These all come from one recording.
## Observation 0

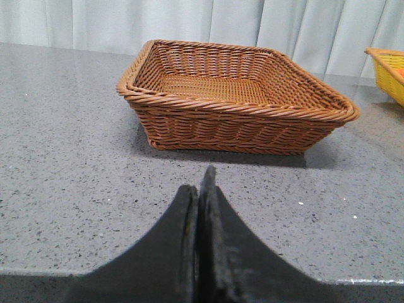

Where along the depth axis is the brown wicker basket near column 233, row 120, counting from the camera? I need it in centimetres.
Depth: 28.9 centimetres.
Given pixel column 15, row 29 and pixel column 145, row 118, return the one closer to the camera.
That's pixel column 145, row 118.
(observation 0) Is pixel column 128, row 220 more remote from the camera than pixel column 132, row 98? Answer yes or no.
No
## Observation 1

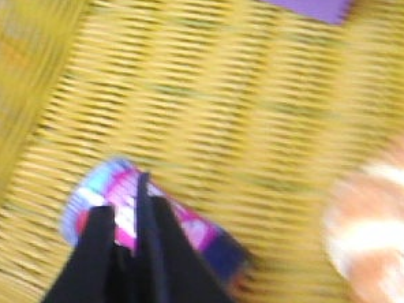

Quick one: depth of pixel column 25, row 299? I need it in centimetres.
29.4 centimetres from the camera.
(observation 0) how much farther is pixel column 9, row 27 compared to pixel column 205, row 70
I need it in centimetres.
by 12.5 centimetres
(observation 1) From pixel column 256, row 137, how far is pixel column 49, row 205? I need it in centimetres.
Approximately 11.5 centimetres.
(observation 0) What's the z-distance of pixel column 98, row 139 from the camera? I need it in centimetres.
Approximately 33.3 centimetres.
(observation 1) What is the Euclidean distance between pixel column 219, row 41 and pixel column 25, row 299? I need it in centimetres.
About 18.6 centimetres apart.
